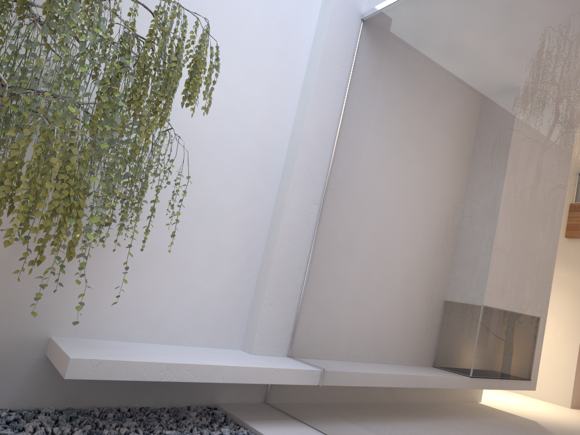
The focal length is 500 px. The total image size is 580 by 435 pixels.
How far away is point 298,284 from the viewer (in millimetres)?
3897

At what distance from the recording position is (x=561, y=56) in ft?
7.61

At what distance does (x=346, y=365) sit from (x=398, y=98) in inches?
73.2

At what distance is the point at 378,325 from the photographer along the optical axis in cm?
302

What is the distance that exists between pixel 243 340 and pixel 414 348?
1.57 m

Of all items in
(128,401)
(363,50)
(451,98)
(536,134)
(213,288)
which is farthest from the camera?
(363,50)

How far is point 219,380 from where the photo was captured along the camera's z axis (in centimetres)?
308

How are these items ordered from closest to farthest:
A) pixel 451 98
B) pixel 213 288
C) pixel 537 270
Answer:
pixel 537 270 < pixel 451 98 < pixel 213 288

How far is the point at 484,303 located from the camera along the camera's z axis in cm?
233

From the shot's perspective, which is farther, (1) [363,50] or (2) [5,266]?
(1) [363,50]

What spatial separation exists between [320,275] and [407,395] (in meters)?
1.31

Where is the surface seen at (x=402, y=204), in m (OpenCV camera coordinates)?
(0.70, -0.09, 3.13)

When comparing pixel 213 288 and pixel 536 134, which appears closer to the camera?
pixel 536 134

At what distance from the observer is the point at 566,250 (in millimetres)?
2003

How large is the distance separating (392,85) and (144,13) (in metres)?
1.65

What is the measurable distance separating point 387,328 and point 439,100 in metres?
1.47

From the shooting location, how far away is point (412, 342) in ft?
8.92

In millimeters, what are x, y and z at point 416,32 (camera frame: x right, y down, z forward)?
(857, -1314, 3496)

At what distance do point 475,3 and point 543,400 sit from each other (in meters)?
2.42

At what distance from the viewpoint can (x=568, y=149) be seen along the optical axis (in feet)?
7.01

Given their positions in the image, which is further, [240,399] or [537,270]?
[240,399]

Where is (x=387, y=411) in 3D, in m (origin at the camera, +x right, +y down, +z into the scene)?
(0.56, 1.12, 2.75)

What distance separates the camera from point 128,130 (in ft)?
10.8
